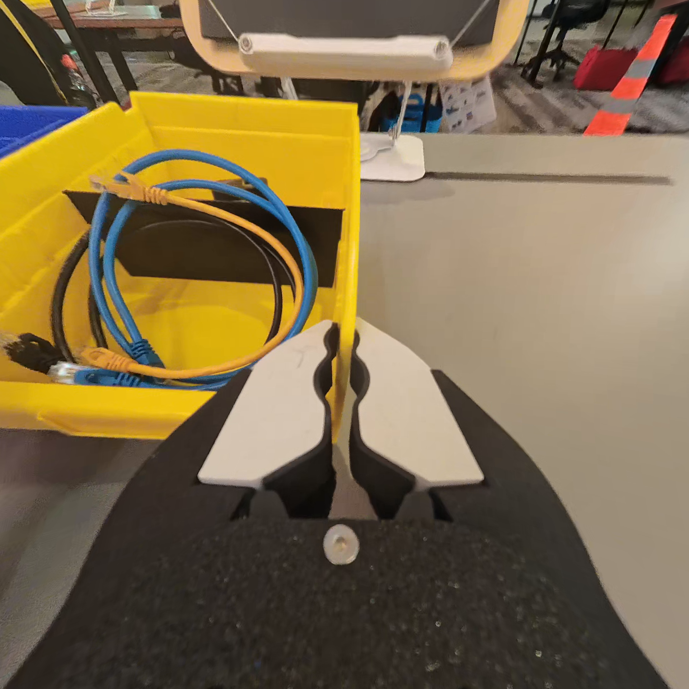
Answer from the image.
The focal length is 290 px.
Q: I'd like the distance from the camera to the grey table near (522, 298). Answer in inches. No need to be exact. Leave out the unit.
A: 10
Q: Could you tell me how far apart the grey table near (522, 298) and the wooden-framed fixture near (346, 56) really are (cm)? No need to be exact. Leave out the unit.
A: 29
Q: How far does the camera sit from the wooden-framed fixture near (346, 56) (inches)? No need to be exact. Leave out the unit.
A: 11
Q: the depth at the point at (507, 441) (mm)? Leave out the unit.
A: 72
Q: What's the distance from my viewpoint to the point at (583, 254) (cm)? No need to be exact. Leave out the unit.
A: 29
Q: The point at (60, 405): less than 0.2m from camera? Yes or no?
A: Yes
